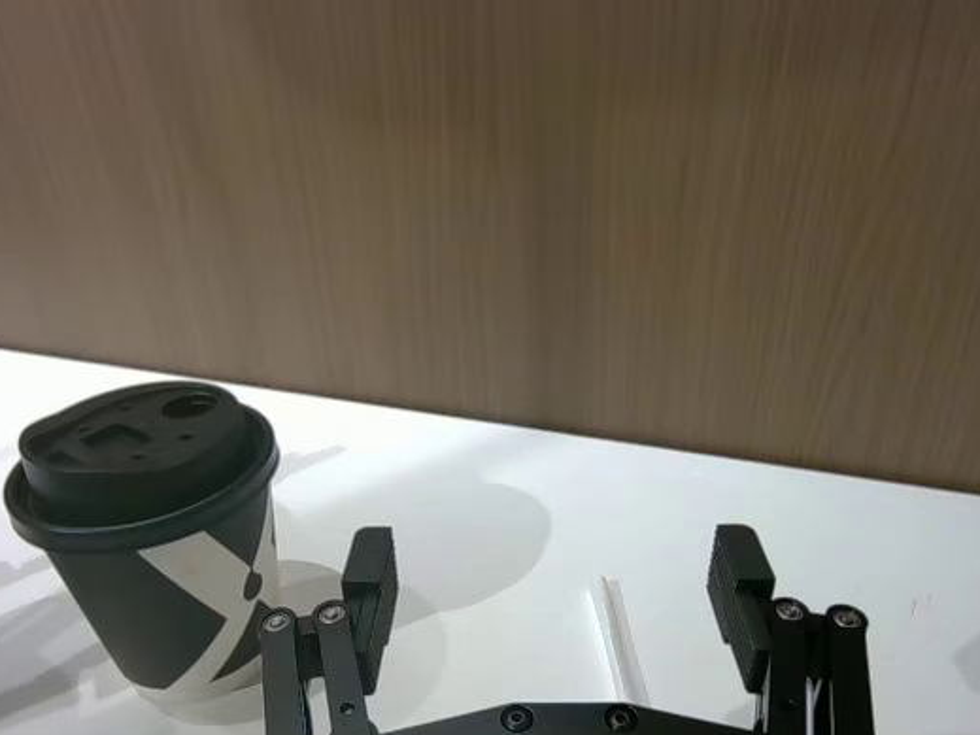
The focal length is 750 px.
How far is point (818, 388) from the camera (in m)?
0.387
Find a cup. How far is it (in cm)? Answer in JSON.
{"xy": [138, 486], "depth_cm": 22.8}
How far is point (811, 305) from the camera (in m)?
0.368
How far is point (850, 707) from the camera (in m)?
0.135
